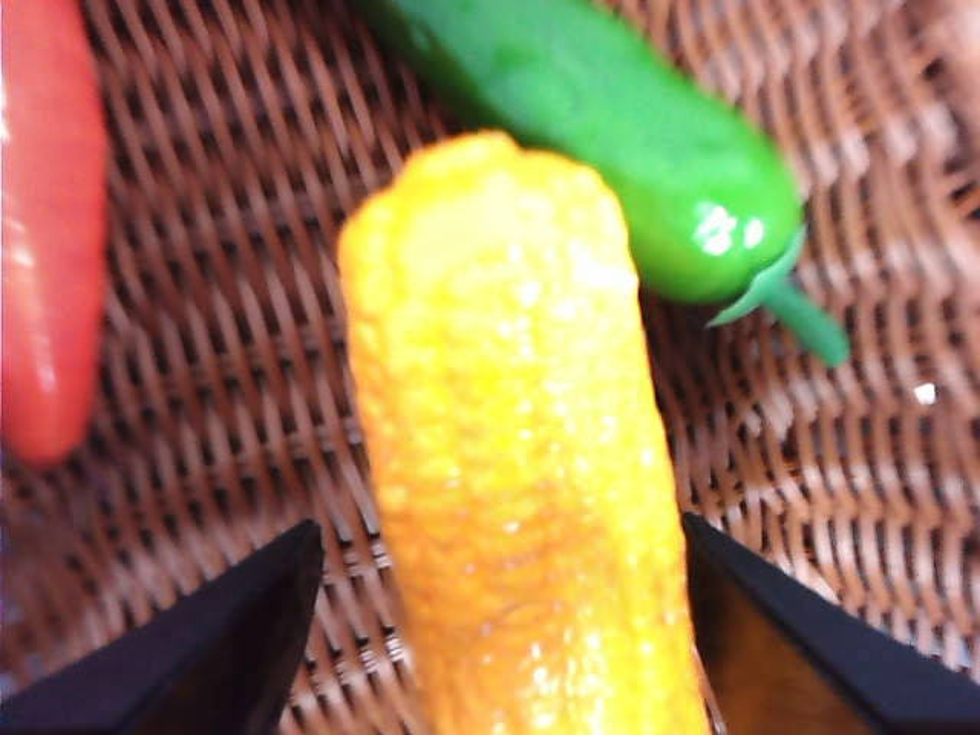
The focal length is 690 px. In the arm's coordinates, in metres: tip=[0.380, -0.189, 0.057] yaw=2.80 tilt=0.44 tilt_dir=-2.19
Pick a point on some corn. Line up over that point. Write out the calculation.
Corn: at (518, 455)
Where the gripper would land: (507, 535)
Gap right in the picture ≈ -0.003 m
Gap up in the picture ≈ 0.016 m
Picture right, in the arm's axes = (cos(yaw), sin(yaw)) = (cos(2.80), sin(2.80)) = (-0.942, 0.335)
Picture up, in the arm's axes = (-sin(yaw), cos(yaw)) = (-0.335, -0.942)
Move = gap right × picture right + gap up × picture up = -0.003 × (-0.942, 0.335) + 0.016 × (-0.335, -0.942) = (-0.003, -0.016) m
Target = tip + move = (0.380, -0.189) + (-0.003, -0.016) = (0.377, -0.205) m
Distance to move = √((-0.003)² + (-0.016)²) = 0.016 m
Already lined up (within 0.02 m)? 0.016 < 0.02, so yes
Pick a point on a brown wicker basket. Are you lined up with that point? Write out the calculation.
Brown wicker basket: at (261, 114)
Where the gripper would land: (507, 535)
Gap right in the picture ≈ -0.047 m
Gap up in the picture ≈ 0.081 m
Picture right, in the arm's axes = (cos(yaw), sin(yaw)) = (cos(2.80), sin(2.80)) = (-0.942, 0.335)
Picture up, in the arm's axes = (-sin(yaw), cos(yaw)) = (-0.335, -0.942)
Move = gap right × picture right + gap up × picture up = -0.047 × (-0.942, 0.335) + 0.081 × (-0.335, -0.942) = (0.017, -0.092) m
Target = tip + move = (0.380, -0.189) + (0.017, -0.092) = (0.397, -0.281) m
Distance to move = √(0.017² + (-0.092)²) = 0.094 m
Lined up (within 0.02 m)? 0.094 ≥ 0.02, so no
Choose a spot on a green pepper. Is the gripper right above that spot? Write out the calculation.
Green pepper: at (556, 72)
Where the gripper would land: (507, 535)
Gap right in the picture ≈ 0.006 m
Gap up in the picture ≈ 0.078 m
Picture right, in the arm's axes = (cos(yaw), sin(yaw)) = (cos(2.80), sin(2.80)) = (-0.942, 0.335)
Picture up, in the arm's axes = (-sin(yaw), cos(yaw)) = (-0.335, -0.942)
Move = gap right × picture right + gap up × picture up = 0.006 × (-0.942, 0.335) + 0.078 × (-0.335, -0.942) = (-0.032, -0.071) m
Target = tip + move = (0.380, -0.189) + (-0.032, -0.071) = (0.348, -0.260) m
Distance to move = √((-0.032)² + (-0.071)²) = 0.078 m
Lined up (within 0.02 m)? 0.078 ≥ 0.02, so no
